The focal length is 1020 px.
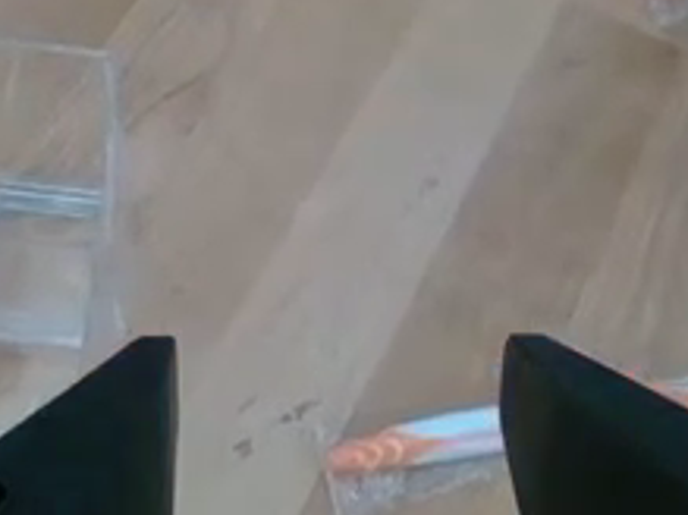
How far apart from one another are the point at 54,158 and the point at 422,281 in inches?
5.16

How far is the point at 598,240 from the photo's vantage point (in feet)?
1.152

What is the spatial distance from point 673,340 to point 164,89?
19.0 centimetres

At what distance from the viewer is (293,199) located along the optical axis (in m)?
0.344

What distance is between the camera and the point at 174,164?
1.132 feet

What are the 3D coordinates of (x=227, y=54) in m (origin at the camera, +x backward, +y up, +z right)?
(-0.366, 0.074, -0.043)

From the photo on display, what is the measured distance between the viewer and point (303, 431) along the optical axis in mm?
313

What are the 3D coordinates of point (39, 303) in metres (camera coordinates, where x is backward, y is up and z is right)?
(-0.319, -0.015, -0.098)

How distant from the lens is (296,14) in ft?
1.236

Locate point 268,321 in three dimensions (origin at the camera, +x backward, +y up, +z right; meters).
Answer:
(-0.326, -0.020, -0.025)

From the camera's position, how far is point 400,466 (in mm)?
311

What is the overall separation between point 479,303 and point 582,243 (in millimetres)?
43

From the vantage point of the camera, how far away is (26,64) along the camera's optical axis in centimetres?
35.4

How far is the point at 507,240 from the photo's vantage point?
34.7cm

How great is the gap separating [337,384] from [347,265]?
40mm

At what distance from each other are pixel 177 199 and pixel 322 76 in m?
0.072

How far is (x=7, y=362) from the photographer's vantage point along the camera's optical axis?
310 mm
